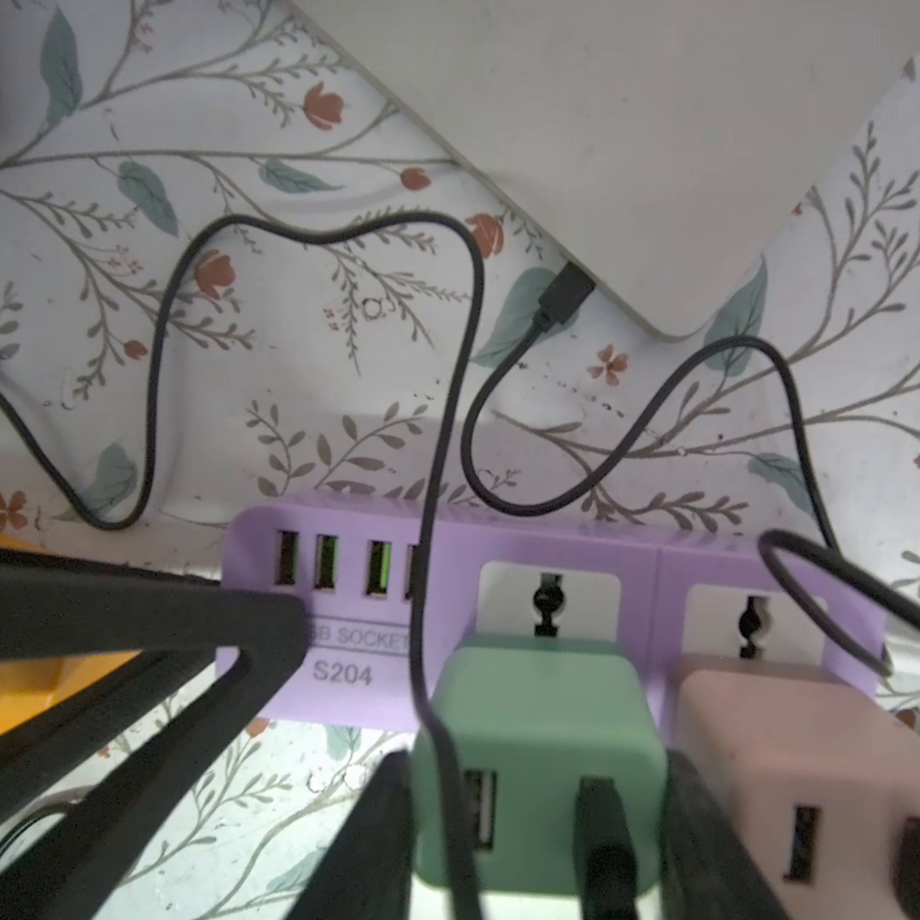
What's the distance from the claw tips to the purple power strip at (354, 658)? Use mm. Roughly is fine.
57 millimeters
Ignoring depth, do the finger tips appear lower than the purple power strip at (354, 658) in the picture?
yes
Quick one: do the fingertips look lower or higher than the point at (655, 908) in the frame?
higher
